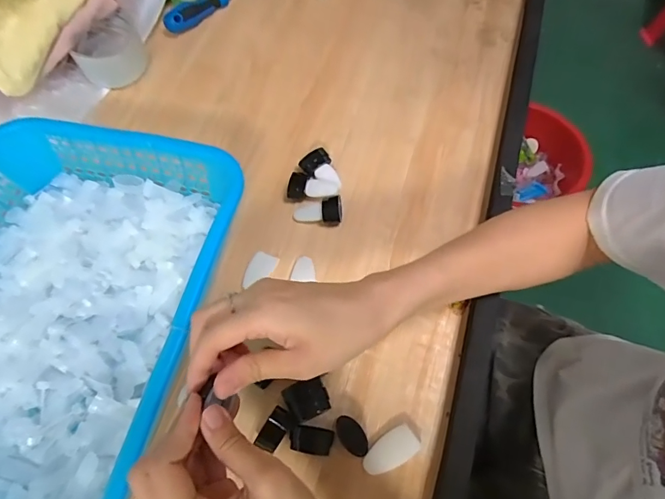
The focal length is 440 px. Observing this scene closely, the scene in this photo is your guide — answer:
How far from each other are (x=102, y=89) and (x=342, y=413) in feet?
1.587

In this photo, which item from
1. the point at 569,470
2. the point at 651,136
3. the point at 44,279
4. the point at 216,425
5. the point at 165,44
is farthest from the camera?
the point at 651,136

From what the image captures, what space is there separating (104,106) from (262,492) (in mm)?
492

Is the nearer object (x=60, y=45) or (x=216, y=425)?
(x=216, y=425)

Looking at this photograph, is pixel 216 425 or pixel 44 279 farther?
pixel 44 279

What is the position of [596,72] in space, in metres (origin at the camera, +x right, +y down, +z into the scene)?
(0.877, -0.587, 1.455)

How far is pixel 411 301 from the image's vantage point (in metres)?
0.292

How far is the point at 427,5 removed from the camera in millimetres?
619

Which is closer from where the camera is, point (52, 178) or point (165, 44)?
point (52, 178)

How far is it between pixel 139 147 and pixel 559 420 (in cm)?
45.9

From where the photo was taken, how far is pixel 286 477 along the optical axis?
0.243 metres

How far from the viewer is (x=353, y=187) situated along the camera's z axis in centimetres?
46.6

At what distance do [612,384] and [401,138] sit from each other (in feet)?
1.055

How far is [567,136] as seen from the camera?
0.963 meters

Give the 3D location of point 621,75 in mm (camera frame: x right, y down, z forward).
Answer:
(941, -566, 1425)

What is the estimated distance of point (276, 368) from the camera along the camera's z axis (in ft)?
0.888

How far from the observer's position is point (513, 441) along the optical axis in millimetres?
419

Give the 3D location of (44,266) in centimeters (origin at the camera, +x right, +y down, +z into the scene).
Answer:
(-27.3, 1.6, 41.6)

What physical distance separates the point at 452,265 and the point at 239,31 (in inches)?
18.27

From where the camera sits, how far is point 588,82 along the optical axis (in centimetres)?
145.8

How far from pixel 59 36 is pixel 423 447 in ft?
1.839

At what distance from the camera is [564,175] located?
981 millimetres

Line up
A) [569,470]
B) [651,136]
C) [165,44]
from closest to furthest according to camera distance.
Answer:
[569,470], [165,44], [651,136]
